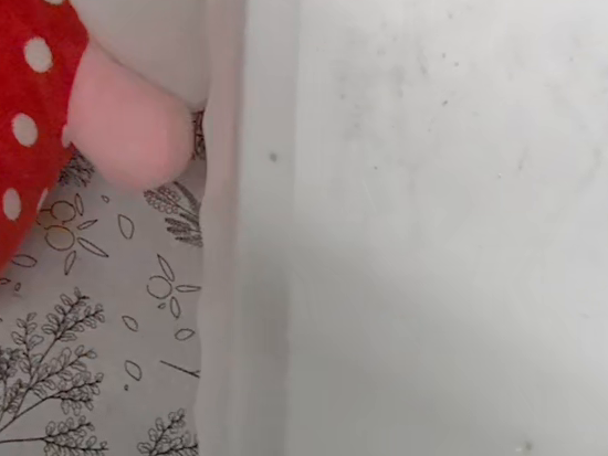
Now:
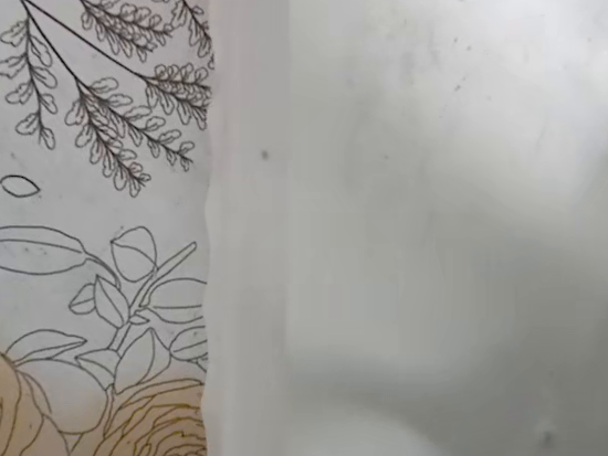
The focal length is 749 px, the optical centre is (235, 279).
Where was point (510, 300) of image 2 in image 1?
out of view
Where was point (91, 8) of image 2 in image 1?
out of view
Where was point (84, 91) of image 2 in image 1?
out of view
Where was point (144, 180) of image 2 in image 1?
out of view
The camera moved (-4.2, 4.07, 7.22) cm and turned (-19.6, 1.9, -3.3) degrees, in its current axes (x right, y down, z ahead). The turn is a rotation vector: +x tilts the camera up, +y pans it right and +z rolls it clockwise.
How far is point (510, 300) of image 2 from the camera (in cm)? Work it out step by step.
In image 1: out of view, so can't triangulate
Depth ≈ 14.7 cm
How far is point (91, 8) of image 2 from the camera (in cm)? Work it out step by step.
In image 1: out of view, so can't triangulate
Depth ≈ 14.0 cm
